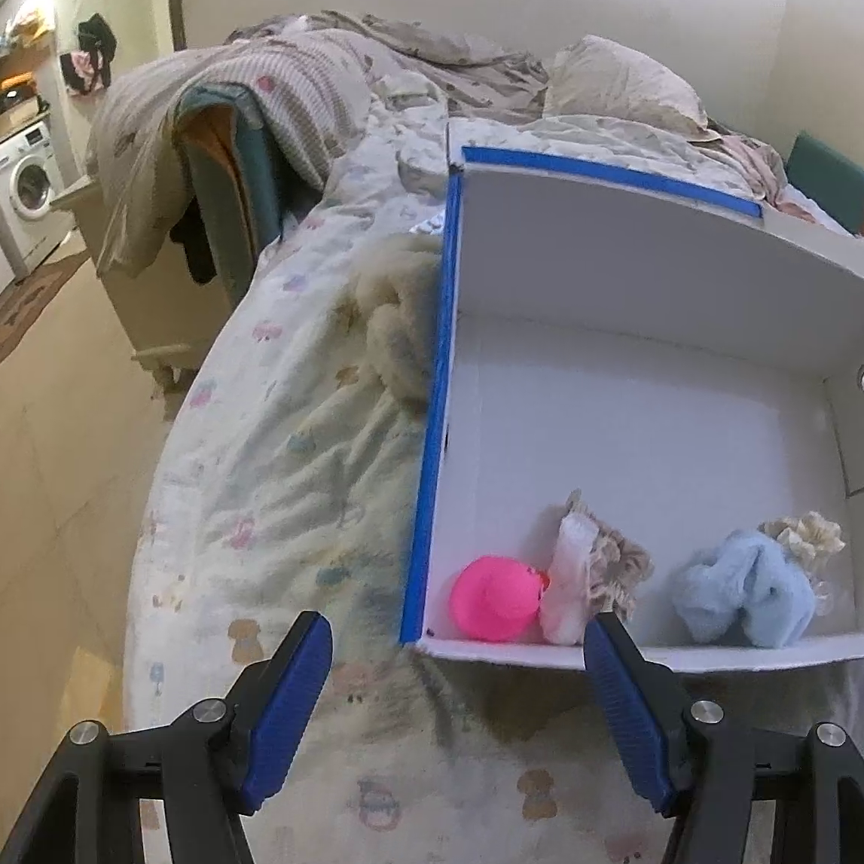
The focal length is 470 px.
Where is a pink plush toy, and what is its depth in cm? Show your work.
Pixel: (497, 597)
Endpoints: (449, 588), (539, 611)
Size in pixels = sqrt((539 - 449)**2 + (611 - 588)**2) = 93 px
True size ~ 4.7 cm
Distance from the camera = focal length * true size / size in pixels = 470 * 4.7 / 93 = 23.8 cm
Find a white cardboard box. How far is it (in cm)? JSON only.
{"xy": [651, 247], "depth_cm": 22.8}
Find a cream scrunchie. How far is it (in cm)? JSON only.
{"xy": [806, 537], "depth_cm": 22.4}
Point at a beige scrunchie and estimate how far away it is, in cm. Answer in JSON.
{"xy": [602, 575], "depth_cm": 22.2}
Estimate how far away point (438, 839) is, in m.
0.18
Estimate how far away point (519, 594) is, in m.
0.21
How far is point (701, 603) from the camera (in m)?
0.21
